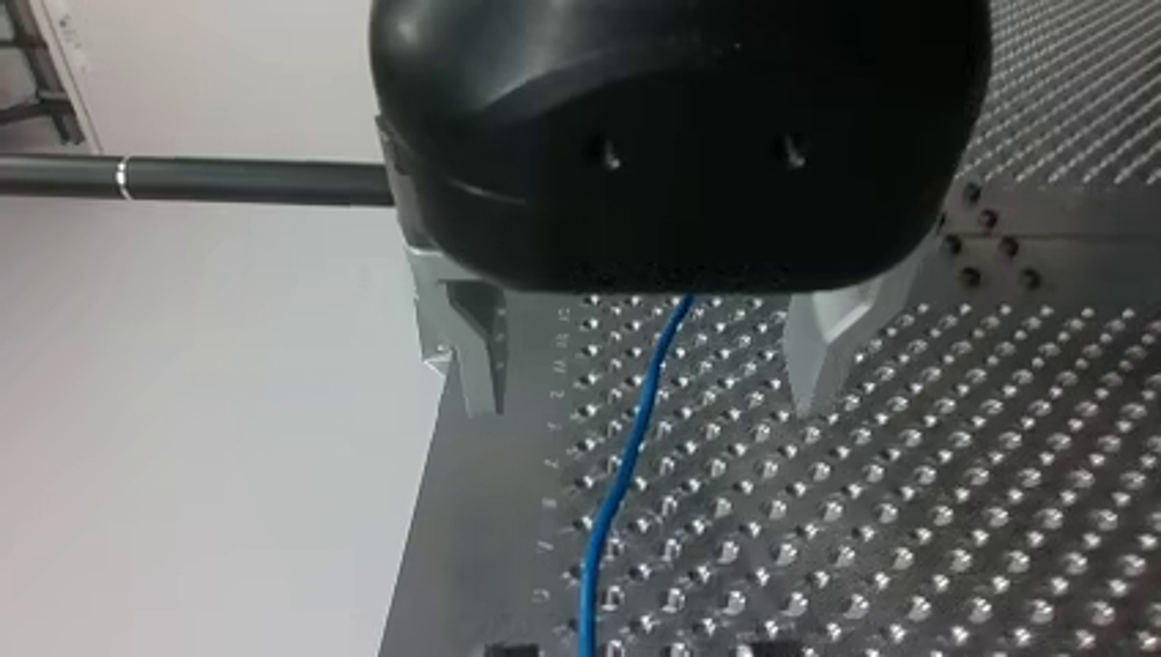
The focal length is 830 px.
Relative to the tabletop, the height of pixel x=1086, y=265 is 0.0 centimetres.
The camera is 24.0 centimetres above the tabletop.
